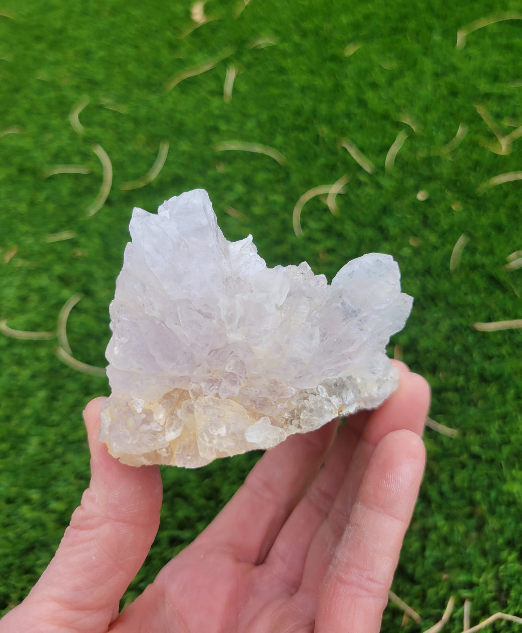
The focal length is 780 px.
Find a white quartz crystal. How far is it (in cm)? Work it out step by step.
Pixel: (237, 341)
Edge pixels: (107, 351), (401, 326)
Apparent size = √((401 - 107)² + (351 - 326)²) = 295 px
Actual size ≈ 9.6 cm
Depth = focal length × actual size / apparent size = 780 × 9.6 / 295 = 25.4 cm
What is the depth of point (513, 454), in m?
0.351
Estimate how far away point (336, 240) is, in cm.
39.7
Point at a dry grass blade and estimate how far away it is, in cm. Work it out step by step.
Pixel: (251, 148)
Edge pixels: (217, 143), (285, 159)
Apparent size = √((285 - 217)² + (159 - 143)²) = 70 px
Actual size ≈ 3.8 cm
Depth = focal length × actual size / apparent size = 780 × 3.8 / 70 = 42.3 cm
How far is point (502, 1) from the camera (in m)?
0.446
